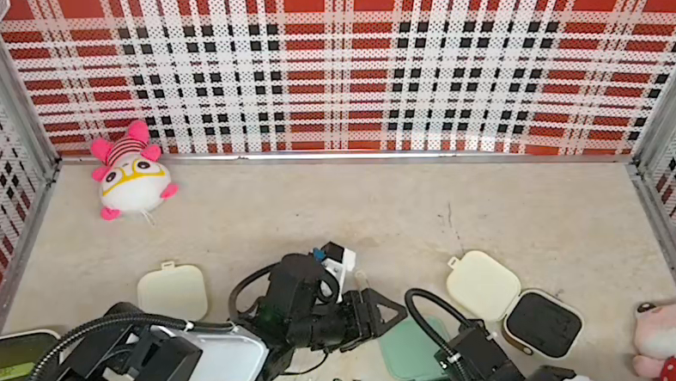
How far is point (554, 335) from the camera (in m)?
0.977
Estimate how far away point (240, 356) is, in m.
0.670
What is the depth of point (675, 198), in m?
1.182
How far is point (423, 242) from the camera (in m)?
1.119
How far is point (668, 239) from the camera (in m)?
1.165
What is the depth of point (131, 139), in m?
1.187
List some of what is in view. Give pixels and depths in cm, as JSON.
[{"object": "pink white owl plush", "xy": [132, 175], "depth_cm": 110.4}]
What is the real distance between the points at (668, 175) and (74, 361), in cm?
112.7
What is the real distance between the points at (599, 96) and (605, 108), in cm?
3.3
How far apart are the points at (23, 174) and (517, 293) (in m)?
0.931
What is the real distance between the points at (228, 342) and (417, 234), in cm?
54.6
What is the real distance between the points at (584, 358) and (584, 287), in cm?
13.7
